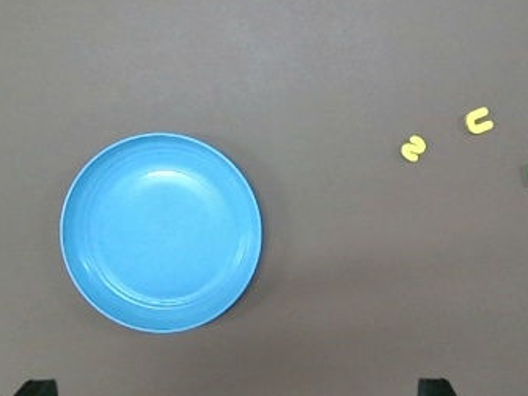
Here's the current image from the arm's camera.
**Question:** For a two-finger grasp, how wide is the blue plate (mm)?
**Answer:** 197 mm

